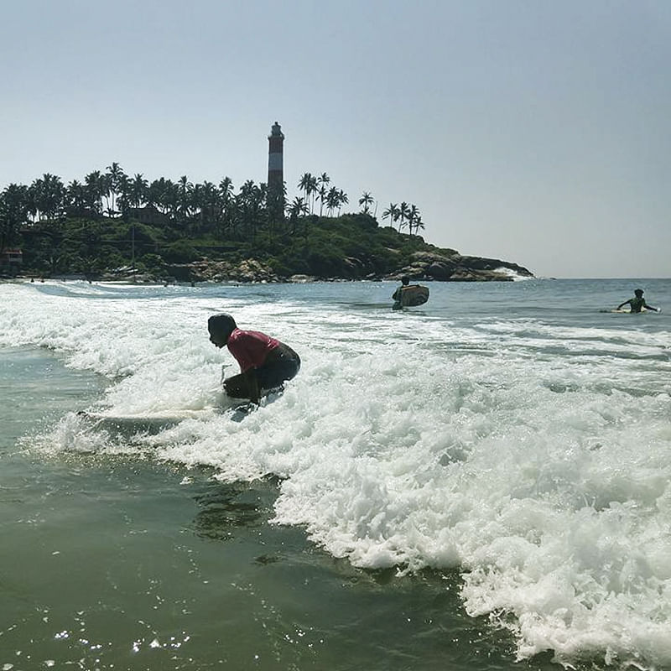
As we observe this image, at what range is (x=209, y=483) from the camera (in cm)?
566

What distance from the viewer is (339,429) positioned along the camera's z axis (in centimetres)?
631

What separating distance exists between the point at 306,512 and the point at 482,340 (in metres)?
11.4

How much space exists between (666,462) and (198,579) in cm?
339

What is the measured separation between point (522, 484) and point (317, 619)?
1954mm

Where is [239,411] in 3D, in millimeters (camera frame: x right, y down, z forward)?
(-1135, 897, 7543)

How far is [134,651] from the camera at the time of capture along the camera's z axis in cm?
299

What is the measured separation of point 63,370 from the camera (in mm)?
12320

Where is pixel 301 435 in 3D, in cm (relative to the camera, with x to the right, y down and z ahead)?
(-35, 103, 654)

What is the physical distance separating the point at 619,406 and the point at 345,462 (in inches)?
118

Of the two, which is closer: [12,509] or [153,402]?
[12,509]

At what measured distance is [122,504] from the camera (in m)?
5.02

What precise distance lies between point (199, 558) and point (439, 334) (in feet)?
46.0

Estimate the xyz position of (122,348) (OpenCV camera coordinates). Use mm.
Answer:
(-4533, 277, 13602)

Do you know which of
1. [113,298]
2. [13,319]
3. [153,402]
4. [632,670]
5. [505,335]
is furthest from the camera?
[113,298]

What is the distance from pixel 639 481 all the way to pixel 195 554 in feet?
10.0

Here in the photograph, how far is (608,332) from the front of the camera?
1778 cm

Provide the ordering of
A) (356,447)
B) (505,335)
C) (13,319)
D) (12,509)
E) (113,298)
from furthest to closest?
(113,298)
(13,319)
(505,335)
(356,447)
(12,509)

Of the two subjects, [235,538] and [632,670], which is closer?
[632,670]

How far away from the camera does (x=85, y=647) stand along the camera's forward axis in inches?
119

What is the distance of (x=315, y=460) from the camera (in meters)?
5.84

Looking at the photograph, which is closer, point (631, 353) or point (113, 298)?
point (631, 353)

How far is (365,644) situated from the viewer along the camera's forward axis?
3133 mm
